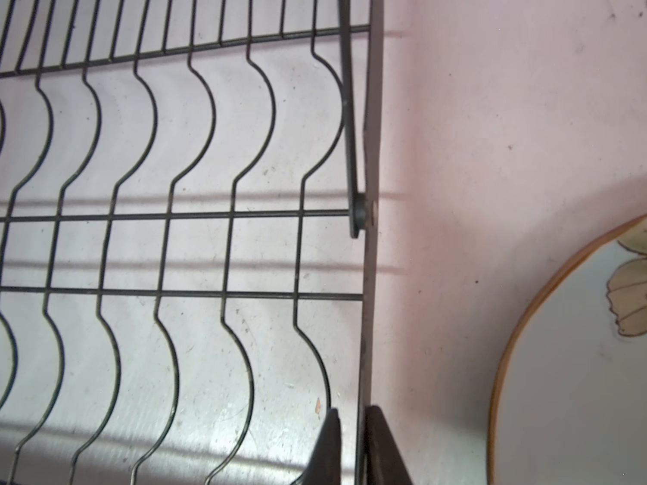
| approach-axis distance from the jaw tips to the pale green flowered plate seen at (623, 380) | 0.022 meters. |
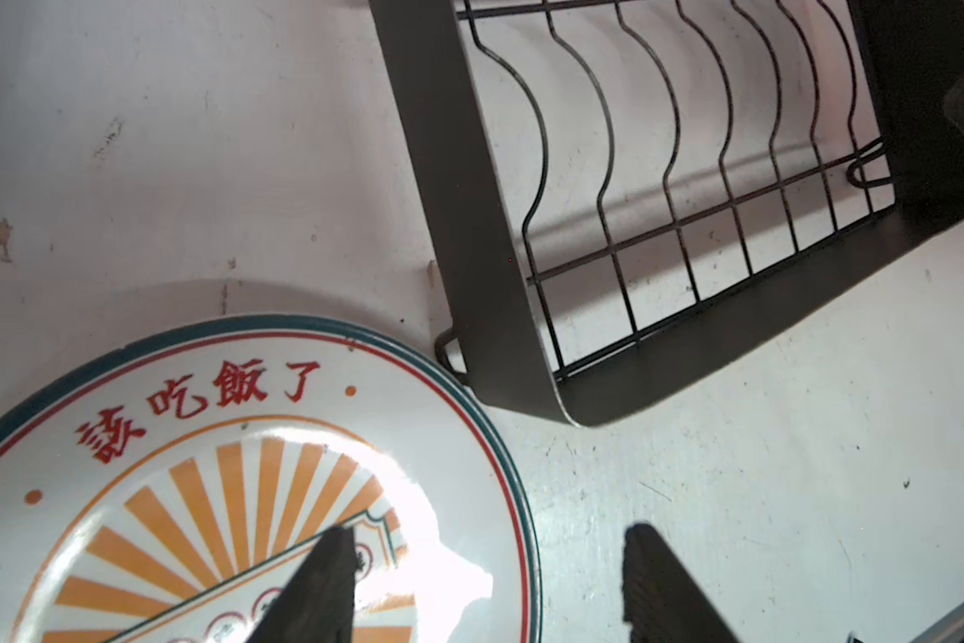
| approach-axis distance from the jaw tips to the round white orange-sunburst plate seen at (198, 486) | 0.058 meters. |
